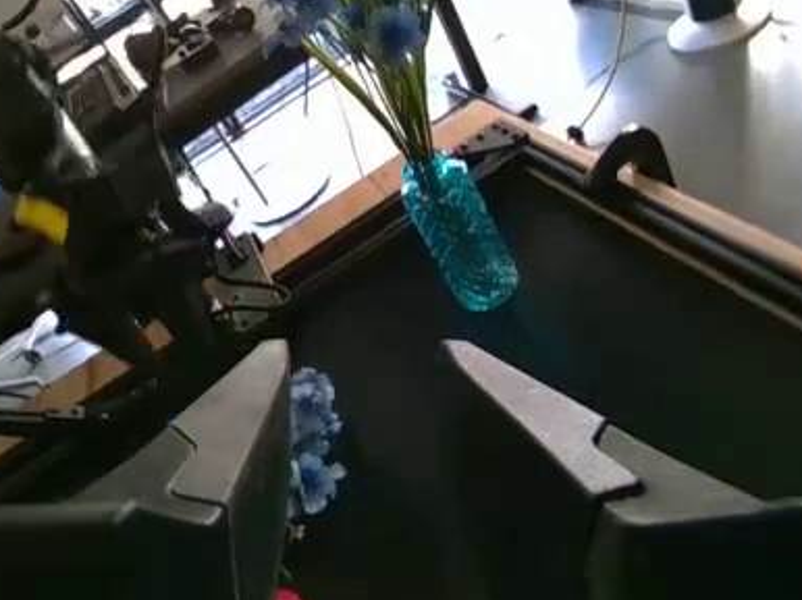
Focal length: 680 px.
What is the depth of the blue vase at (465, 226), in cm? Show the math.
True size ≈ 5.2 cm
Endpoints: (427, 246), (488, 216)
Size in the image = sqrt((488 - 427)^2 + (246 - 216)^2) = 68 px
Distance from the camera = focal length * true size / size in the image = 680 * 5.2 / 68 = 52.0 cm
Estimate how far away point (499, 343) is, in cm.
51.7
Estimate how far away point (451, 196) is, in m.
0.500
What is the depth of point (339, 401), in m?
0.557
